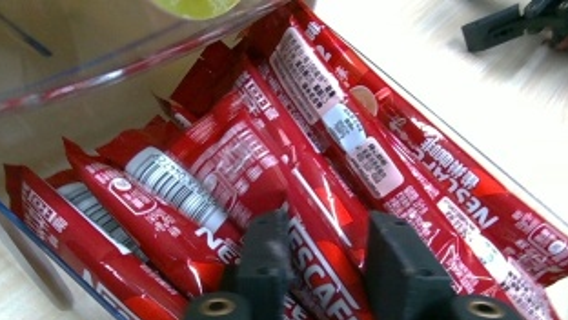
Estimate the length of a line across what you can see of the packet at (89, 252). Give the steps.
Physical span ≈ 1.2 cm
Edges: (73, 269), (106, 235)
Apparent span = √((106 − 73)² + (269 − 235)²) = 47 px
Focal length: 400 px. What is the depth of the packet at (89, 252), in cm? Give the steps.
Depth = focal length × physical span / apparent span = 400 × 1.2 / 47 = 10.2 cm
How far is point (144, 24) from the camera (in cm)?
8.4
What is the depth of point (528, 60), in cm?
32.3
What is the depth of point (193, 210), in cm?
10.4
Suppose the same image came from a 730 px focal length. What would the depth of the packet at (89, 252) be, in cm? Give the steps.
Depth = focal length × physical span / apparent span = 730 × 1.2 / 47 = 18.6 cm
